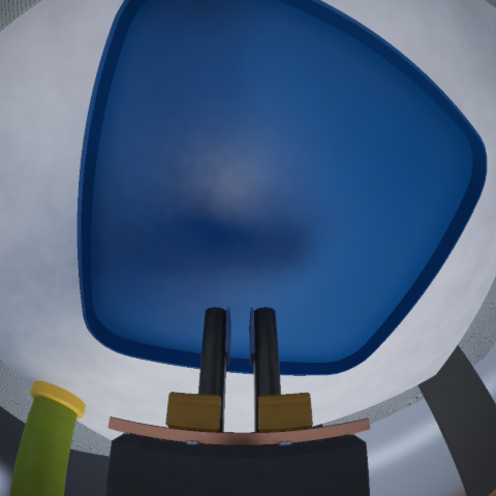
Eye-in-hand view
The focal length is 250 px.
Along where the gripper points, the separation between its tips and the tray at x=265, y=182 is 2.1 inches.
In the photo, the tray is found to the right of the gripper.
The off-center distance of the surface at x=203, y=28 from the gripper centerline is 0.8 inches left.
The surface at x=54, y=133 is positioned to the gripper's left.
